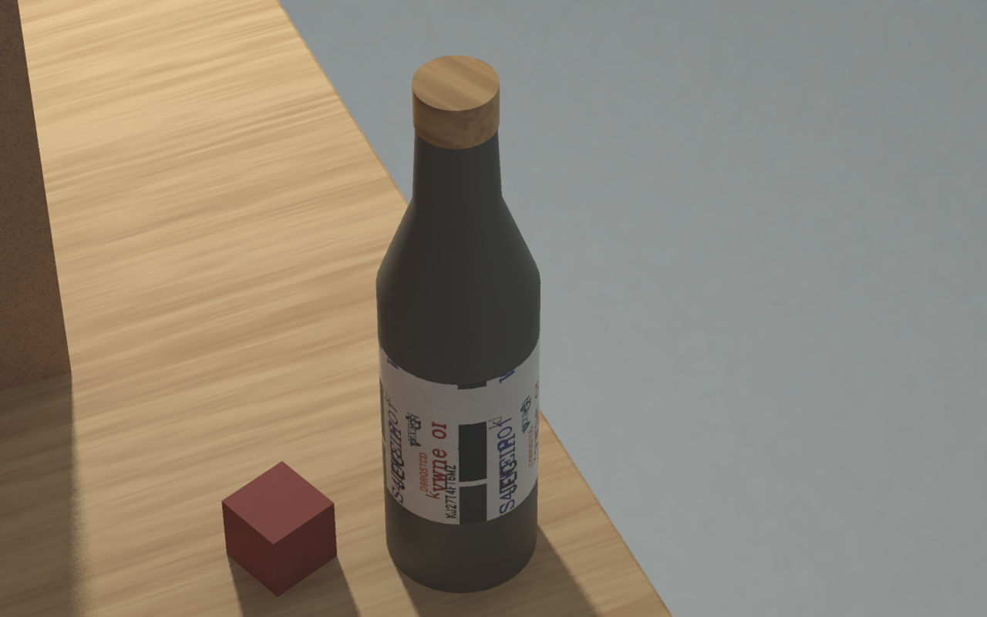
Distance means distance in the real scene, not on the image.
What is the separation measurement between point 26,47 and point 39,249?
236mm

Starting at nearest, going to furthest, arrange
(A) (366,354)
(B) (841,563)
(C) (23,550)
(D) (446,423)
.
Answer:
(D) (446,423), (C) (23,550), (A) (366,354), (B) (841,563)

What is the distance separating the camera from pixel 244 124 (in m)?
1.321

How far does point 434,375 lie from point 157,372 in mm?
207

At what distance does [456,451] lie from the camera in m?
1.061

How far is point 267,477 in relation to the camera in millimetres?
1118

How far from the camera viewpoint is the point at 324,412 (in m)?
1.187

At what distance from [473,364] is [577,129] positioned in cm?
128.3

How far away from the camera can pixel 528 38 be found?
2385 mm

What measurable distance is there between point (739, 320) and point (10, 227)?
3.506ft

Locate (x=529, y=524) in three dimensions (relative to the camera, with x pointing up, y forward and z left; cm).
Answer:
(-8.4, 111.3, -1.4)

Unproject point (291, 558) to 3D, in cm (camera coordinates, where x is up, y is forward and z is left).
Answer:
(-9.7, 110.7, 7.8)

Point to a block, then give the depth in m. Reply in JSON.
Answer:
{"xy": [279, 528], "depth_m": 1.099}

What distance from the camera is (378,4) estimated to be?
2418 millimetres

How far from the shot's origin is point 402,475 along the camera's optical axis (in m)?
1.083

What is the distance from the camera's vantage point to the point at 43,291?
1169 millimetres

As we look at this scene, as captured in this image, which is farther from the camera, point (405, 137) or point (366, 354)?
point (405, 137)

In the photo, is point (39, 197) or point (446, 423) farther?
point (39, 197)
